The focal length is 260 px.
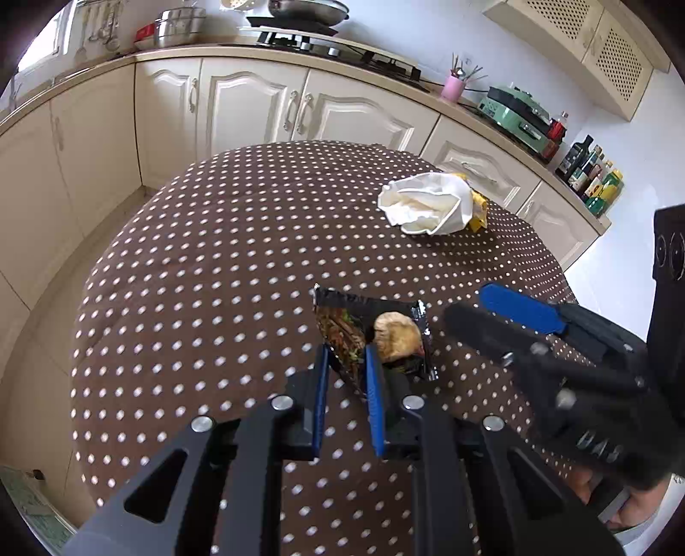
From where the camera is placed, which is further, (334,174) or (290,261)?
(334,174)

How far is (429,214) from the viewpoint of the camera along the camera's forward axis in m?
0.207

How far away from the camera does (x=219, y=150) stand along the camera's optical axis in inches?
32.44

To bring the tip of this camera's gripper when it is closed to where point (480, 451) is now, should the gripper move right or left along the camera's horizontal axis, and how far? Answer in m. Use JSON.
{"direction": "right", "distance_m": 0.039}

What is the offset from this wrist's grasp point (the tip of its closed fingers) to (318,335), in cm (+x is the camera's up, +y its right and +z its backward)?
(0.7, -1.5, -1.6)

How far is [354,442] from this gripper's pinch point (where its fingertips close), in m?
0.046

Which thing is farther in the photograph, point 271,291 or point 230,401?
point 271,291

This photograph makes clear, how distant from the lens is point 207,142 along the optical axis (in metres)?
0.801

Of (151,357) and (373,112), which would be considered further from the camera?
(373,112)

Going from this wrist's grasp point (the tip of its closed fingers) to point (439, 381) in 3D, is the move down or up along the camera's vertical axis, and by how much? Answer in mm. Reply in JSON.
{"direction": "down", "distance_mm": 24}

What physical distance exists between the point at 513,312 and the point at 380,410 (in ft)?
0.371

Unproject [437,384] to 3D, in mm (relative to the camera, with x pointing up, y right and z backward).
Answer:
(-60, 56, -146)

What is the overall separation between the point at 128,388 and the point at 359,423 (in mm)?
121

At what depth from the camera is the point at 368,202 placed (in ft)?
0.802

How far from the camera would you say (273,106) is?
0.677 m

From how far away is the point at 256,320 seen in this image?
0.455 feet

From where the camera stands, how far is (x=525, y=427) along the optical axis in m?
0.137

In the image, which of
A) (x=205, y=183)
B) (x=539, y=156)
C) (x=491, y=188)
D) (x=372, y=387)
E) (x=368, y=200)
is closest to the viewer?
(x=372, y=387)

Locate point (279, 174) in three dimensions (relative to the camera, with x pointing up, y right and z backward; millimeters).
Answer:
(107, -63, -234)

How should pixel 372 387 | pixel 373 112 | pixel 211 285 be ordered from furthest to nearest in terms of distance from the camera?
pixel 373 112, pixel 211 285, pixel 372 387

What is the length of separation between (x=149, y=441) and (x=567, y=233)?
1186 mm

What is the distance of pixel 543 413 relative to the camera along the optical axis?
0.200 feet

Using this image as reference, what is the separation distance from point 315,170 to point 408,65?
884mm

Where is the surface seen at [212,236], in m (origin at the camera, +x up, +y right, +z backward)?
(0.034, -0.092, -0.165)

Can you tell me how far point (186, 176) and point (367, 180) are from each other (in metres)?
0.188

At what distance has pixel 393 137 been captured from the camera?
2.285 feet

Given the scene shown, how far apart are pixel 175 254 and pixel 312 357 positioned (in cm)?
11.1
